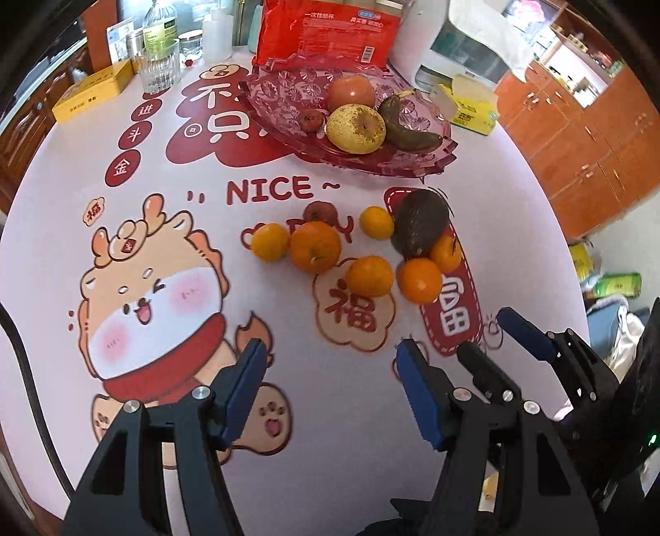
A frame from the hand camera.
> Before I do anything, I need to know how wide the large orange seen at (314, 244) is. In centimeters, please.
4.4
> Determine the physical width of the smaller yellow citrus seen at (269, 246). In centimeters, please.
3.1
